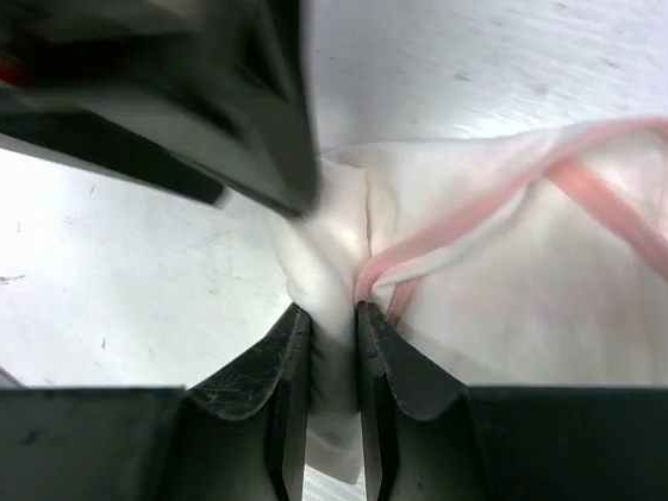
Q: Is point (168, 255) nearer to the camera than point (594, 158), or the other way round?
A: point (594, 158)
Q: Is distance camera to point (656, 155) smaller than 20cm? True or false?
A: true
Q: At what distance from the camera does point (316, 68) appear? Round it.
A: roughly 17cm
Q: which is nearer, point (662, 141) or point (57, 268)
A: point (662, 141)
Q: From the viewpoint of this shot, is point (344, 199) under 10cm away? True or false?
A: false
